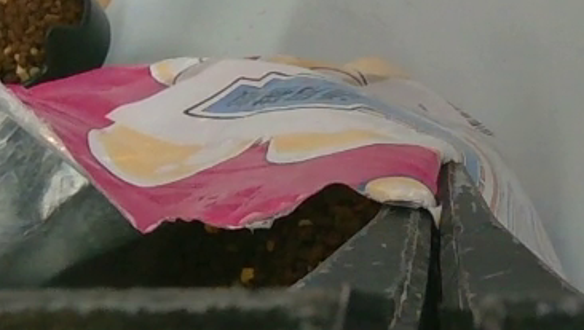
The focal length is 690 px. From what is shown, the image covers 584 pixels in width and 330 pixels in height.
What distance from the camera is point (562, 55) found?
488 mm

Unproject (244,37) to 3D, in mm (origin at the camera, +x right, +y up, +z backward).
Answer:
(-36, 102, -559)

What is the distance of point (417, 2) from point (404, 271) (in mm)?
483

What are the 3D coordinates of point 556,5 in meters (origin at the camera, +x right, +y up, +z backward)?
(0.207, 0.126, -0.508)

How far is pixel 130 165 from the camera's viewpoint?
156mm

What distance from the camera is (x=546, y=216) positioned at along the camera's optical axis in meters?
0.441

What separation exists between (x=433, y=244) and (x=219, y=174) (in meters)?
0.059

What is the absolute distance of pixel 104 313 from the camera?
0.126 ft

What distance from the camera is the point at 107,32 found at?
0.574 m

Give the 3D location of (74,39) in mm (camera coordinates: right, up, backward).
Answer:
(-152, 92, -526)

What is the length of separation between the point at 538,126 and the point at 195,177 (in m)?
0.376

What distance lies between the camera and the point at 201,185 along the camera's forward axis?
0.145 metres

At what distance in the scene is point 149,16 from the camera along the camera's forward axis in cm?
59.1

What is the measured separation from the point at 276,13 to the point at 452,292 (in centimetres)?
50.4

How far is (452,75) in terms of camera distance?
0.503 metres

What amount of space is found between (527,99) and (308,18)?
188 mm

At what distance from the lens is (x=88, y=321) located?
3.8 centimetres
